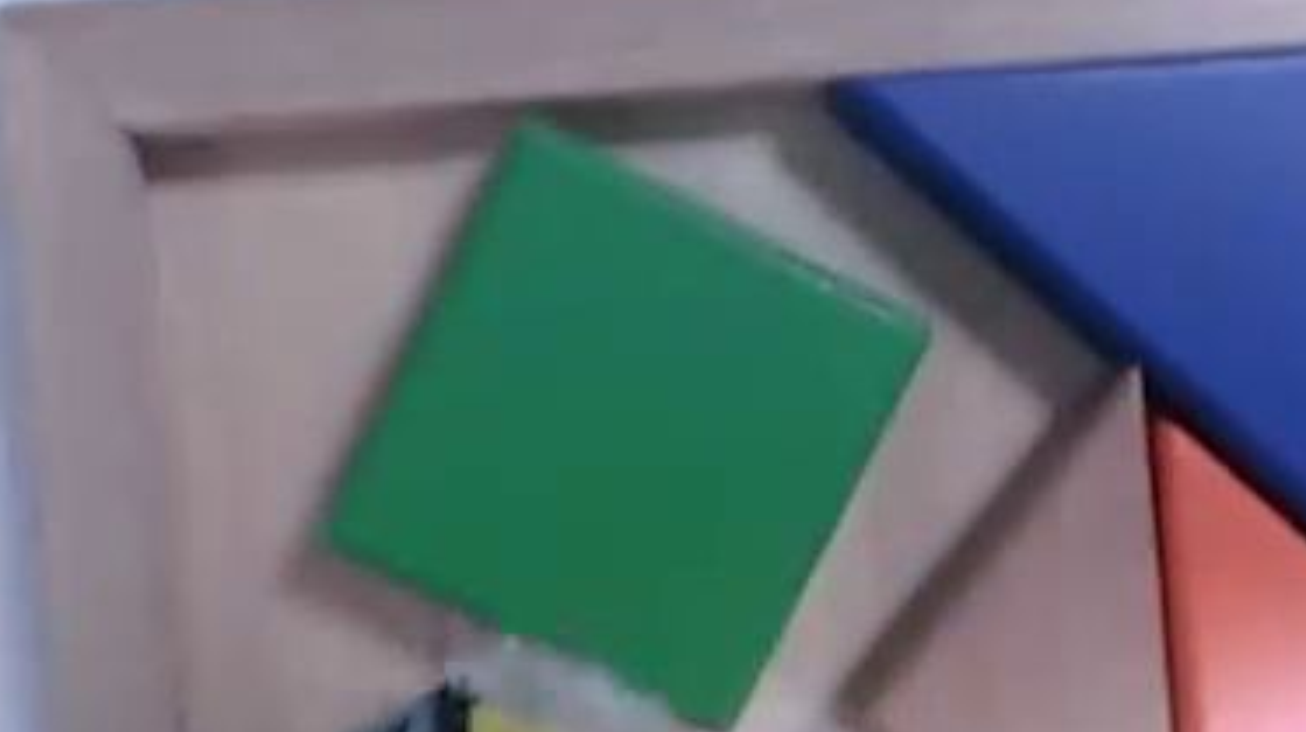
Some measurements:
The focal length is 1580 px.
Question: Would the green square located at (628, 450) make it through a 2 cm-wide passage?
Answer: no

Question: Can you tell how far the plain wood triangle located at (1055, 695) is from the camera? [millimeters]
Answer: 125 mm

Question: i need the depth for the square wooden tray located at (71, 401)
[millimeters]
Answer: 124 mm

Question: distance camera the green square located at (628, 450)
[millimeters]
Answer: 122 mm

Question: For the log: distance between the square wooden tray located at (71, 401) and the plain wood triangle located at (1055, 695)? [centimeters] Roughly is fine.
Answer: 8 cm

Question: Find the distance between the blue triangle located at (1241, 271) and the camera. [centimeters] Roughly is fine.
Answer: 12 cm

